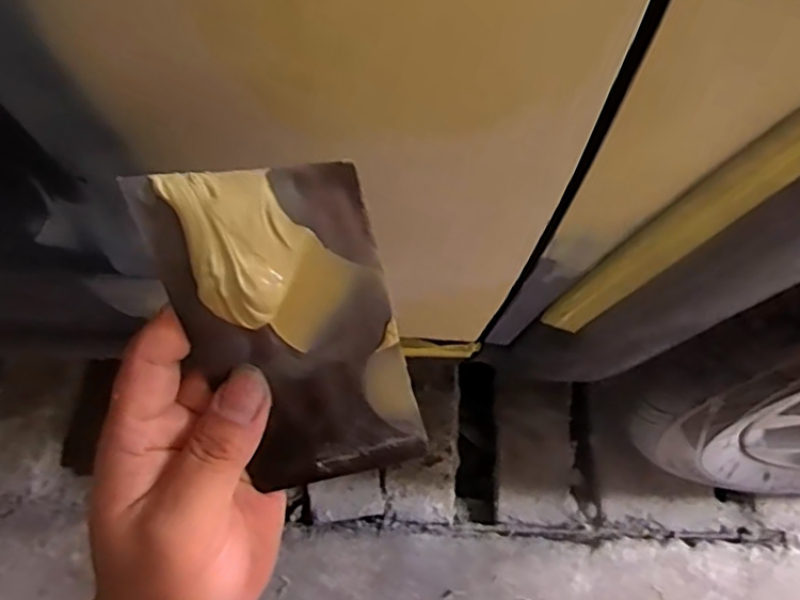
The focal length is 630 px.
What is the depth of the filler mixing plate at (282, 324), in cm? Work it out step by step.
Endpoints: (234, 169), (315, 482)
True size ≈ 11.6 cm
Size in the image = √((315 - 234)² + (482 - 169)²) = 323 px
Distance from the camera = focal length × true size / size in the image = 630 × 11.6 / 323 = 22.6 cm
